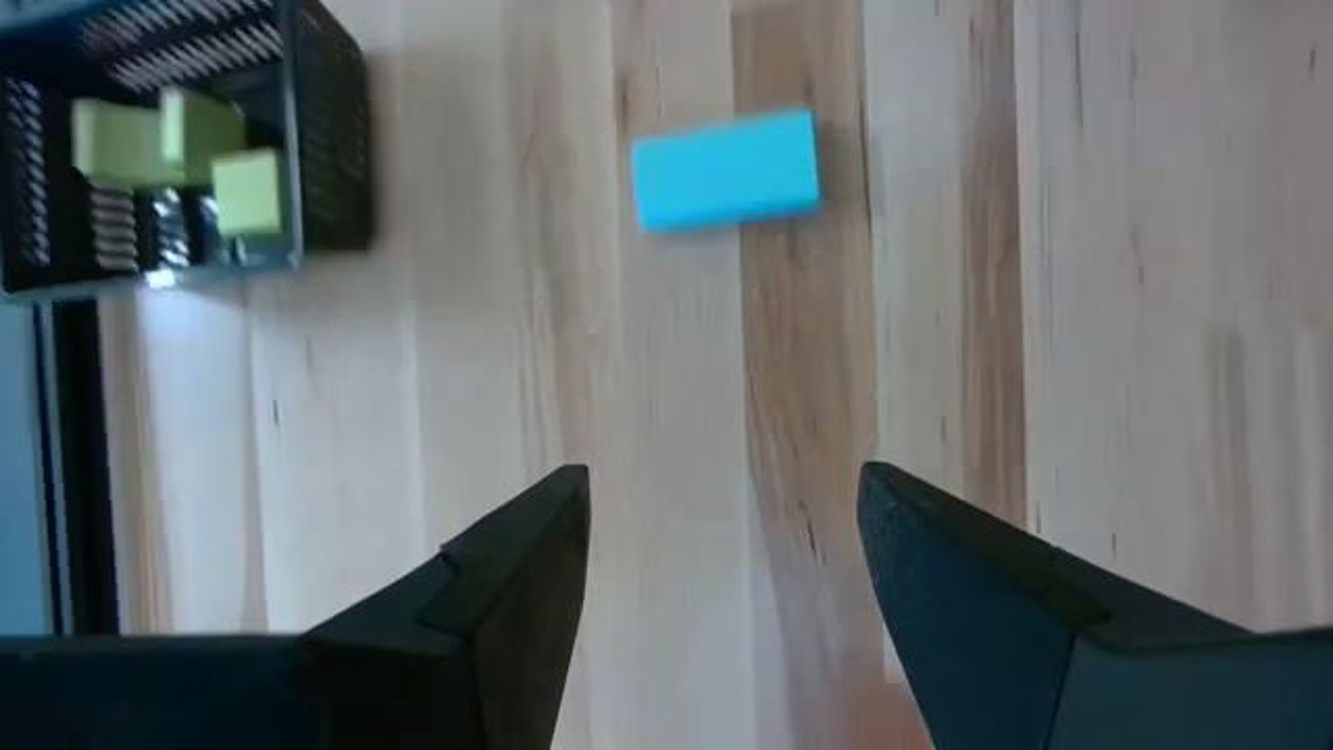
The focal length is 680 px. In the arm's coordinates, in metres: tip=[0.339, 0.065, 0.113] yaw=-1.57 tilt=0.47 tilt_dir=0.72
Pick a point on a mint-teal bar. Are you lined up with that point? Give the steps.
Mint-teal bar: pixel (730, 173)
Going straight down, the gripper lands at: (821, 439)
Gap right in the image ~ -0.028 m
Gap up in the image ~ 0.087 m
Image right, in the arm's axes = (cos(yaw), sin(yaw)) = (cos(-1.57), sin(-1.57)) = (0.001, -1.000)
Image up, in the arm's axes = (-sin(yaw), cos(yaw)) = (1.000, 0.001)
Move = gap right * image right + gap up * image up = -0.028 * (0.001, -1.000) + 0.087 * (1.000, 0.001) = (0.087, 0.028) m
Target = tip + move = (0.339, 0.065) + (0.087, 0.028) = (0.426, 0.093) m
Distance to move = sqrt(0.087**2 + 0.028**2) = 0.091 m
Lined up (within 0.02 m)? 0.091 >= 0.02, so no
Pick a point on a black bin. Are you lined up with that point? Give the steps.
Black bin: pixel (94, 238)
Going straight down, the gripper lands at: (821, 439)
Gap right in the image ~ -0.309 m
Gap up in the image ~ 0.082 m
Image right, in the arm's axes = (cos(yaw), sin(yaw)) = (cos(-1.57), sin(-1.57)) = (0.001, -1.000)
Image up, in the arm's axes = (-sin(yaw), cos(yaw)) = (1.000, 0.001)
Move = gap right * image right + gap up * image up = -0.309 * (0.001, -1.000) + 0.082 * (1.000, 0.001) = (0.082, 0.309) m
Target = tip + move = (0.339, 0.065) + (0.082, 0.309) = (0.421, 0.374) m
Distance to move = sqrt(0.082**2 + 0.309**2) = 0.320 m
Lined up (within 0.02 m)? 0.320 >= 0.02, so no
